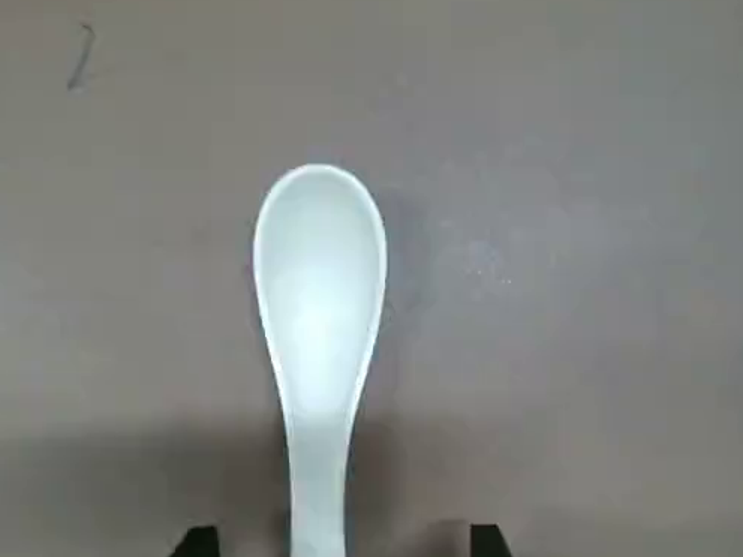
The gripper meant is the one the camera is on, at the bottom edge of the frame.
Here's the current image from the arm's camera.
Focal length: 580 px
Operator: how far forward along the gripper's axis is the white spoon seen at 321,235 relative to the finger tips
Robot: Something like 0.007 meters.
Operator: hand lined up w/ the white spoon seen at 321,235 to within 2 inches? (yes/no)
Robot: No
